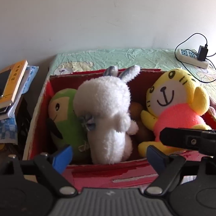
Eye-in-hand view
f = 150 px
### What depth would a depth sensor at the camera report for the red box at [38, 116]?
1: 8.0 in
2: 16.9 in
1

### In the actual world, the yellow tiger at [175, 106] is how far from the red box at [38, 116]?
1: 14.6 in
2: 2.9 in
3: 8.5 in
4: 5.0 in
3

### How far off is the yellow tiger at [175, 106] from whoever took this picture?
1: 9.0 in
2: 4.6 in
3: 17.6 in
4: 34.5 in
1

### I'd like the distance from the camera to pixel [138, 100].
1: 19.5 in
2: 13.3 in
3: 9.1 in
2

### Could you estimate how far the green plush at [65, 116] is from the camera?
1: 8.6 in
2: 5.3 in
1

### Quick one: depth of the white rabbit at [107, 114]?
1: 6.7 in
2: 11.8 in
1

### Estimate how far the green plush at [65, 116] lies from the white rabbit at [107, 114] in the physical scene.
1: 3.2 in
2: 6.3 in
1

